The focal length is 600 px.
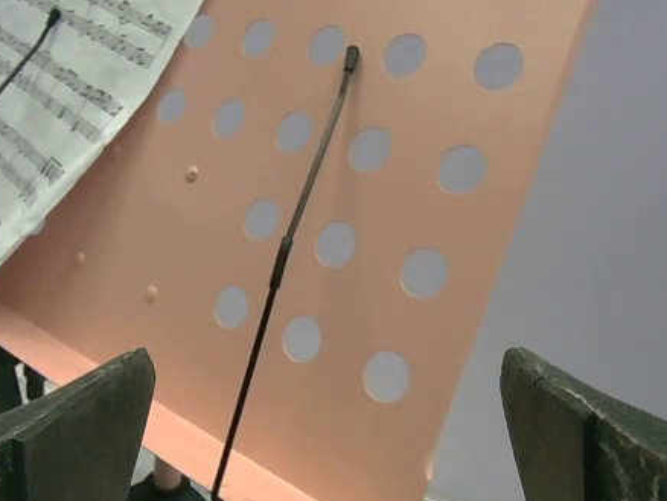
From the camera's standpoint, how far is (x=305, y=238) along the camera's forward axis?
261 millimetres

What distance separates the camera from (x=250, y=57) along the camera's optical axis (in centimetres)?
30.2

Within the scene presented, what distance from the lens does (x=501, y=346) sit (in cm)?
79.7

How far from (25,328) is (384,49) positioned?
25.1cm

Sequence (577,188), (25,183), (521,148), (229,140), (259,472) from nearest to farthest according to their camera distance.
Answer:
(521,148) < (259,472) < (229,140) < (25,183) < (577,188)

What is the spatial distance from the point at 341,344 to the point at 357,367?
12 millimetres

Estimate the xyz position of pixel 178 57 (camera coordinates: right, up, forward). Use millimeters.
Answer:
(-83, 104, 329)

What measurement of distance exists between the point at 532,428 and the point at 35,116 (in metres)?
0.368

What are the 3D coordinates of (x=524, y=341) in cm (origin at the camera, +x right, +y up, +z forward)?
(25.5, -12.2, 78.4)

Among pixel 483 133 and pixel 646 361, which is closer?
pixel 483 133

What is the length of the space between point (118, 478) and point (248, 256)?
0.515ft

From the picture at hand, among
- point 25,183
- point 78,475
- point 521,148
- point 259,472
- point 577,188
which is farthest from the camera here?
point 577,188

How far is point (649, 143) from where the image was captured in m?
0.667

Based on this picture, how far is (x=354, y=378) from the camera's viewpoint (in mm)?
235

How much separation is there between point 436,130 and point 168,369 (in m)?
0.167

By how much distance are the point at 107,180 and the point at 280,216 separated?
4.94 inches

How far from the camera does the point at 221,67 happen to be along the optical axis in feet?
1.018

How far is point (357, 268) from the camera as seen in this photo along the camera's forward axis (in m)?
0.245

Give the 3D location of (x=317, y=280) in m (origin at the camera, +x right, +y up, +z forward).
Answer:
(-0.007, -0.013, 0.253)

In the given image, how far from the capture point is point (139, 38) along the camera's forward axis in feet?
1.142

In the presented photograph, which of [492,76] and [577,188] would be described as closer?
[492,76]

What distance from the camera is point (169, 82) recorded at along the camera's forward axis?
0.328 metres

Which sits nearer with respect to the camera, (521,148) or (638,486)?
(638,486)
